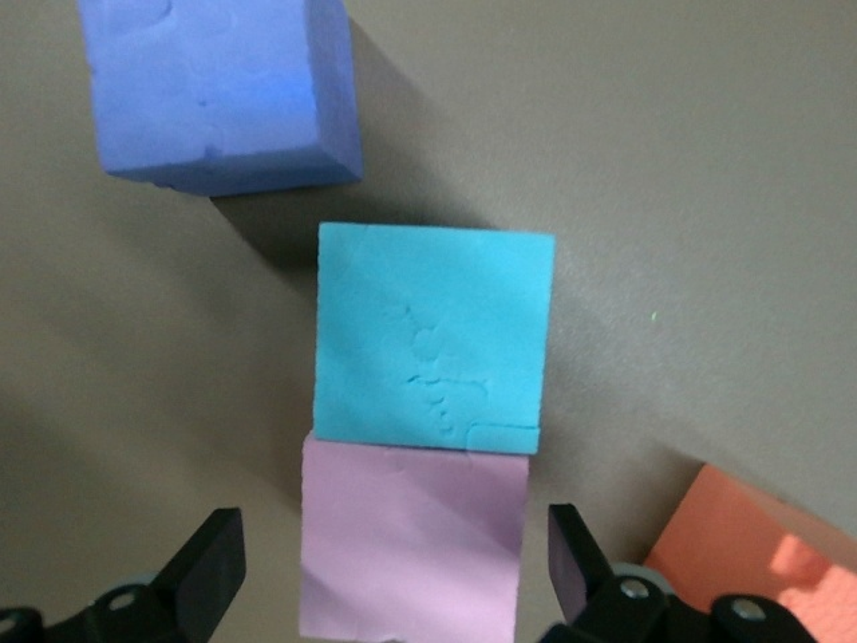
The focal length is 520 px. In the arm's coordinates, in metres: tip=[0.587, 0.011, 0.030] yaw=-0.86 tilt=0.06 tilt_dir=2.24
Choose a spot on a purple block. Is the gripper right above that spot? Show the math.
Purple block: at (415, 529)
Going straight down, the gripper lands at: (397, 512)
Offset right in the picture ≈ 0.008 m
Offset up in the picture ≈ 0.008 m (measured parallel to the ground, though from here the point appears below the landing spot)
Picture right, in the arm's axes = (cos(yaw), sin(yaw)) = (cos(-0.86), sin(-0.86)) = (0.652, -0.758)
Picture up, in the arm's axes = (-sin(yaw), cos(yaw)) = (0.758, 0.652)
Move = offset right × picture right + offset up × picture up = 0.008 × (0.652, -0.758) + 0.008 × (0.758, 0.652) = (0.011, -0.001) m
Target = tip + move = (0.587, 0.011) + (0.011, -0.001) = (0.598, 0.010) m
Length of the move = √(0.011² + (-0.001)²) = 0.011 m
Lined up (within 0.02 m)? 0.011 < 0.02, so yes
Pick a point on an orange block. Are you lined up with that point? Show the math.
Orange block: at (730, 541)
Going straight down, the gripper lands at: (397, 512)
Offset right in the picture ≈ 0.105 m
Offset up in the picture ≈ -0.010 m
Picture right, in the arm's axes = (cos(yaw), sin(yaw)) = (cos(-0.86), sin(-0.86)) = (0.652, -0.758)
Picture up, in the arm's axes = (-sin(yaw), cos(yaw)) = (0.758, 0.652)
Move = offset right × picture right + offset up × picture up = 0.105 × (0.652, -0.758) + (-0.010) × (0.758, 0.652) = (0.061, -0.086) m
Target = tip + move = (0.587, 0.011) + (0.061, -0.086) = (0.648, -0.075) m
Length of the move = √(0.061² + (-0.086)²) = 0.105 m
Lined up (within 0.02 m)? 0.105 ≥ 0.02, so no
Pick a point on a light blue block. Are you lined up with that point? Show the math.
Light blue block: at (433, 314)
Going straight down, the gripper lands at: (397, 512)
Offset right in the picture ≈ 0.014 m
Offset up in the picture ≈ 0.065 m
Picture right, in the arm's axes = (cos(yaw), sin(yaw)) = (cos(-0.86), sin(-0.86)) = (0.652, -0.758)
Picture up, in the arm's axes = (-sin(yaw), cos(yaw)) = (0.758, 0.652)
Move = offset right × picture right + offset up × picture up = 0.014 × (0.652, -0.758) + 0.065 × (0.758, 0.652) = (0.058, 0.032) m
Target = tip + move = (0.587, 0.011) + (0.058, 0.032) = (0.645, 0.043) m
Length of the move = √(0.058² + 0.032²) = 0.066 m
Lined up (within 0.02 m)? 0.066 ≥ 0.02, so no
